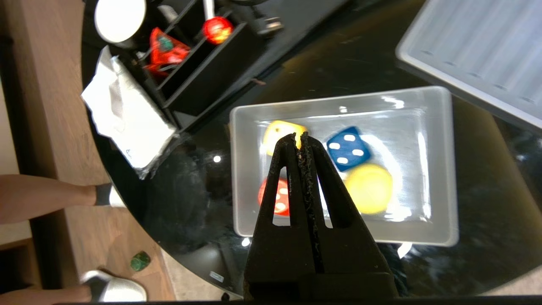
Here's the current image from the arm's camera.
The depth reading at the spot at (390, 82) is 0.382 meters.
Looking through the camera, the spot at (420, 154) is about 0.355 meters away.
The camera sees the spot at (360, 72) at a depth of 0.396 meters.
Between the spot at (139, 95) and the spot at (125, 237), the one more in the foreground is the spot at (139, 95).
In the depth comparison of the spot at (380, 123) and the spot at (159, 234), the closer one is the spot at (380, 123).
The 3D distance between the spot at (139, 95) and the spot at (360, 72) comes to 0.378 meters.
